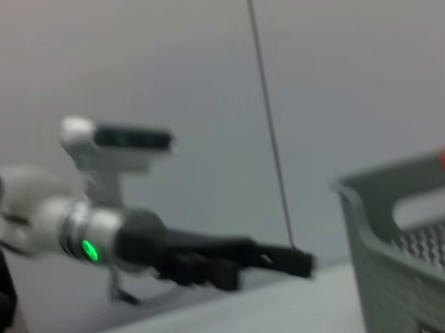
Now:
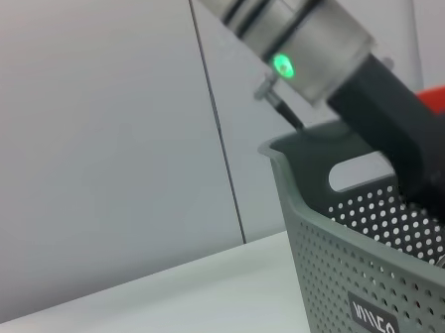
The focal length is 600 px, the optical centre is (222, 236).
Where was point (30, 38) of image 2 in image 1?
[110, 78]
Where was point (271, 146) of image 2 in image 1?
[344, 183]
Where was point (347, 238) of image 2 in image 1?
[422, 269]
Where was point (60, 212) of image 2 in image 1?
hidden
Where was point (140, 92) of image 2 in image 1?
[207, 130]
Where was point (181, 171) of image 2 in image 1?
[241, 206]
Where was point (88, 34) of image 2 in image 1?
[163, 76]
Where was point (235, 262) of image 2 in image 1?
[291, 294]
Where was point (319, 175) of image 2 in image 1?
[384, 212]
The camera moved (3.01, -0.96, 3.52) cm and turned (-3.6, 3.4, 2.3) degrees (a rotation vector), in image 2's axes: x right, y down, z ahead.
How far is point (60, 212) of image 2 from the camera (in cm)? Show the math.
Match in image 1: hidden, so can't triangulate
Depth ≈ 82.8 cm
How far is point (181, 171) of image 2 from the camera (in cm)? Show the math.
Match in image 1: (241, 206)
Lens distortion: small
Without the rotation = (241, 206) rotated by (3.6, -3.4, -2.3) degrees = (203, 168)
Disparity in x = 203 − 181 = 22 px
Pixels from centre = 203 − 222 = -19 px
Depth = (focal length × move right − pixels from centre × move ahead) / disparity = (600 × 3.01 − (-19) × 3.52) / 22 = (1806 − (-66.88)) / 22 = 1872.88 / 22 = 85.1 cm
